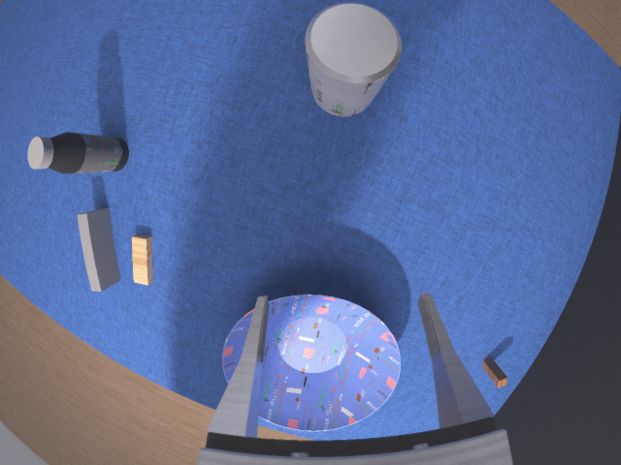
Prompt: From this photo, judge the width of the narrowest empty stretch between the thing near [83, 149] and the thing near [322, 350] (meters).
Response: around 0.227 m

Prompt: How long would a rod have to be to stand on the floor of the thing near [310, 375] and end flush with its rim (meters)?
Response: around 0.056 m

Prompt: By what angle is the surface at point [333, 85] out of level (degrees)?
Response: around 90°

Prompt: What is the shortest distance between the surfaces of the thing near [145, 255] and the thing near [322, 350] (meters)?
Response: around 0.131 m

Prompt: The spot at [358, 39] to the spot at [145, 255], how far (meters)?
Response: around 0.316 m

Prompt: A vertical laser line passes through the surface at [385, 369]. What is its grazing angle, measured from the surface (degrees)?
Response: around 40°

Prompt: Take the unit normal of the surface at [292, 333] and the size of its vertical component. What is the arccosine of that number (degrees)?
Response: around 0°

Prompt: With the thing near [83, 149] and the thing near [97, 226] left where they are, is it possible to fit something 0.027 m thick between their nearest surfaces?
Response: yes

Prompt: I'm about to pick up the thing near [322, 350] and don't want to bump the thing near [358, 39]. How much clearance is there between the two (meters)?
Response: around 0.169 m

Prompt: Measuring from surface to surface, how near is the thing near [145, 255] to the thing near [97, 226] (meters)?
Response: around 0.034 m

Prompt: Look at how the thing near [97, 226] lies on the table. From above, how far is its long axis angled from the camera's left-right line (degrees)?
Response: around 88°

